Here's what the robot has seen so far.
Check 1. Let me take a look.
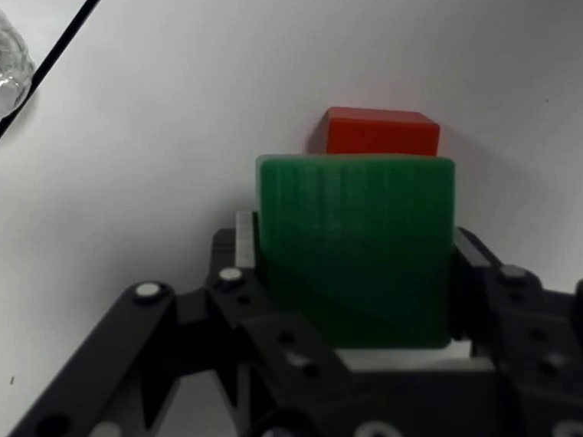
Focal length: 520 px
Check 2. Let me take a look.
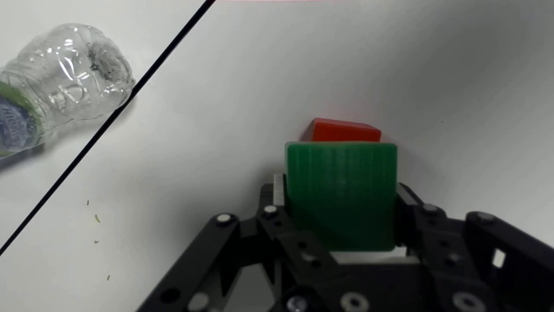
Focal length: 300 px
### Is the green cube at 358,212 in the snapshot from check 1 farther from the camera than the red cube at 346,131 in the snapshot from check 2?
No

